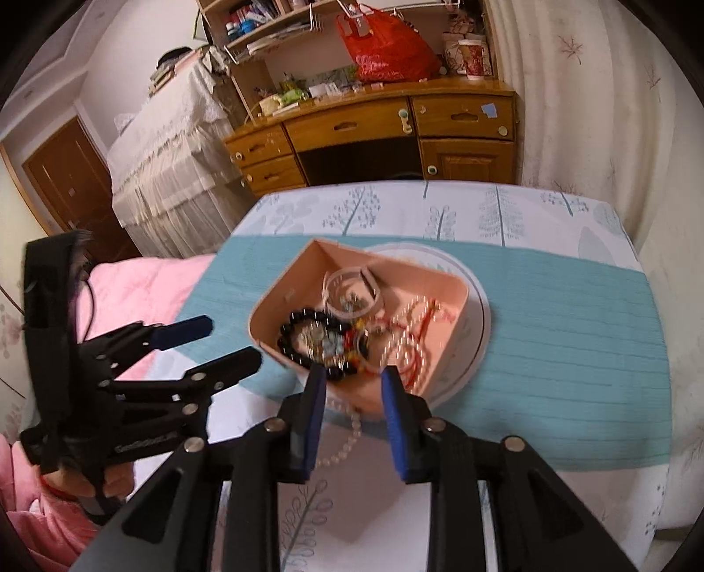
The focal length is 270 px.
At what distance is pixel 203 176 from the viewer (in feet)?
3.416

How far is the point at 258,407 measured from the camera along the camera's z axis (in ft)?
0.789

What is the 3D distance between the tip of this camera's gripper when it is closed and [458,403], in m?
0.115

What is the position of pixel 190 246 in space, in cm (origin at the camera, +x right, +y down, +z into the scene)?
(-105.4, -36.8, 148.9)

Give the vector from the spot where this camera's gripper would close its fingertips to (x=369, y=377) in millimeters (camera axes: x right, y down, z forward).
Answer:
(13, 28, 98)

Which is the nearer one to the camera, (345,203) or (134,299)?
(345,203)

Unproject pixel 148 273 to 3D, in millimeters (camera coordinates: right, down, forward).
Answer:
(-756, -108, 784)

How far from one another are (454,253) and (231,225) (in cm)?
128.0

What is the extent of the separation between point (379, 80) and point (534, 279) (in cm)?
99.1

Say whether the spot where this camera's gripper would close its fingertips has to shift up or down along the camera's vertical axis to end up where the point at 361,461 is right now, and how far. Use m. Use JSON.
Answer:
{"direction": "down", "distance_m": 0.090}

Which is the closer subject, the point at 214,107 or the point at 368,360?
the point at 368,360

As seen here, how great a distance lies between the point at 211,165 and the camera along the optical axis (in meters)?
1.048

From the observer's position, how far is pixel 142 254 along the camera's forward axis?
1878mm

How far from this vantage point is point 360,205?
1.296 feet

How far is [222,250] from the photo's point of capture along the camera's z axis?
17.24 inches

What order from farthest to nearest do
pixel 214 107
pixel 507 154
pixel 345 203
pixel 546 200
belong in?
pixel 214 107 > pixel 507 154 > pixel 345 203 > pixel 546 200

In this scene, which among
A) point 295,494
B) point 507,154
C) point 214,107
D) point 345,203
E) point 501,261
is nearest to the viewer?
point 295,494

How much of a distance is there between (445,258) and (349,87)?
40.23 inches

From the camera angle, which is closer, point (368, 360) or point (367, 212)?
point (368, 360)

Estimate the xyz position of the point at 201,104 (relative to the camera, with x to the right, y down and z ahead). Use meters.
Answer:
(-0.741, -0.972, 0.890)

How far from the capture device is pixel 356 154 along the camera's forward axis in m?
1.078

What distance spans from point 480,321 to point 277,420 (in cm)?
20.8

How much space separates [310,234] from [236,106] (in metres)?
1.225

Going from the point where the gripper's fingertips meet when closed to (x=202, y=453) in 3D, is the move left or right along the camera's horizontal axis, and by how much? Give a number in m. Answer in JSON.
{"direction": "left", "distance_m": 0.045}

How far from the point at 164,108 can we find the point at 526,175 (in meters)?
1.733

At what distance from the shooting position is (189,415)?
0.326 ft

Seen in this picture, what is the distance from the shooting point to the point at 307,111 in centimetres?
79.1
